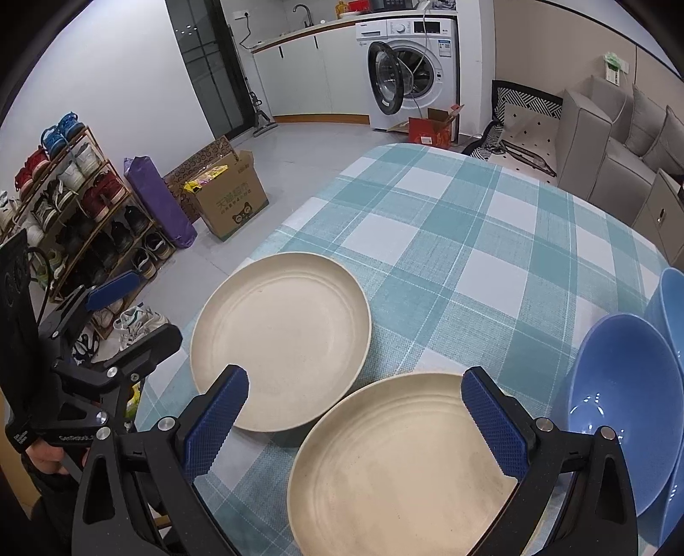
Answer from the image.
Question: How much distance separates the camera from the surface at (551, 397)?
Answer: About 18.1 centimetres

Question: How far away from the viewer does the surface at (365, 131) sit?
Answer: About 159.0 centimetres

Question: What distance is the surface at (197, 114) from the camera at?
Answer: About 105.7 centimetres

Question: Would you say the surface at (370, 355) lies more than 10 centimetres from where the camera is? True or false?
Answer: True

